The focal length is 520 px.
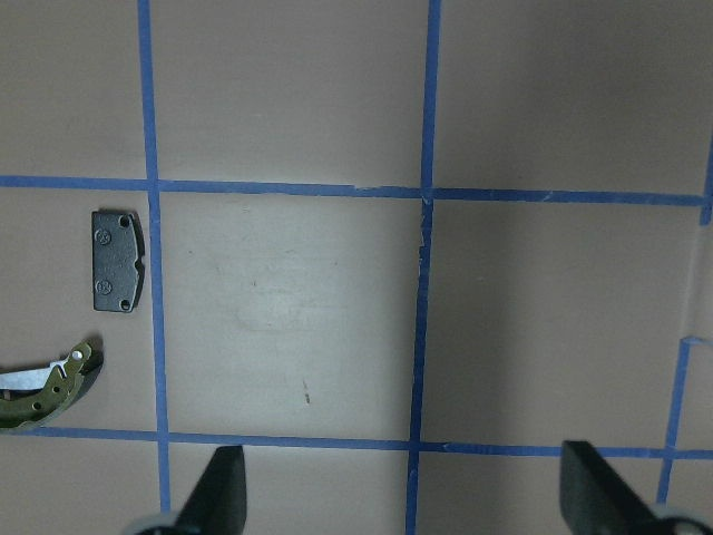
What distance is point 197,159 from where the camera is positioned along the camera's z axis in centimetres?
44.9

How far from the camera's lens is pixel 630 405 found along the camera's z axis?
0.482 metres

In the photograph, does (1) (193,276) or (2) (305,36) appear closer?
(2) (305,36)

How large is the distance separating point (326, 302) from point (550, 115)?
0.826ft

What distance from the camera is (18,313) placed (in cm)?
47.7

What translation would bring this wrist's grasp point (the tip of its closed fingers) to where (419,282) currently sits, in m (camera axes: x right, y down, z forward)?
(0.042, -0.046, 0.305)

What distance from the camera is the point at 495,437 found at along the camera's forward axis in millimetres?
491

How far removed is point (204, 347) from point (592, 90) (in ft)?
1.338

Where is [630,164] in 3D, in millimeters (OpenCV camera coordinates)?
(232, -90, 442)

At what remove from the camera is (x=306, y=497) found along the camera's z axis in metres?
0.506

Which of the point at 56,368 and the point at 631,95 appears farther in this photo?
the point at 56,368

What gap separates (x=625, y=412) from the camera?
484mm

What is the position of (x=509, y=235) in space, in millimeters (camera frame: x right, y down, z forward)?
(132, -30, 455)

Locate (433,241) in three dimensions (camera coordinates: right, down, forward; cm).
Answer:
(6.6, -2.5, 45.8)

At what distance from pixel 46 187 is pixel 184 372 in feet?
0.674

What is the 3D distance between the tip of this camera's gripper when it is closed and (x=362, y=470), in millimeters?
366

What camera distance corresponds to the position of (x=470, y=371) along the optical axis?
47.9 centimetres

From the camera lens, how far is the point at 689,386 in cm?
47.8

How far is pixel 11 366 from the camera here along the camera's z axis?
48.7 centimetres

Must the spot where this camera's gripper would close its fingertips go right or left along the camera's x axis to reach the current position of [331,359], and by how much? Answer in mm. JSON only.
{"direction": "left", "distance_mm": 38}

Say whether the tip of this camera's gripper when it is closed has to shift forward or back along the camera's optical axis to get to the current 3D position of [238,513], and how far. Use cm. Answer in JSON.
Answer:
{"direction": "back", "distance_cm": 2.1}

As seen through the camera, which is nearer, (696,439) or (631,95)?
(631,95)

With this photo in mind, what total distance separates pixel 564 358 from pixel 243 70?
1.251ft

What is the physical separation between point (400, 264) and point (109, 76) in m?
0.297

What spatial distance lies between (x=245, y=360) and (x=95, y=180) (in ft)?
0.684
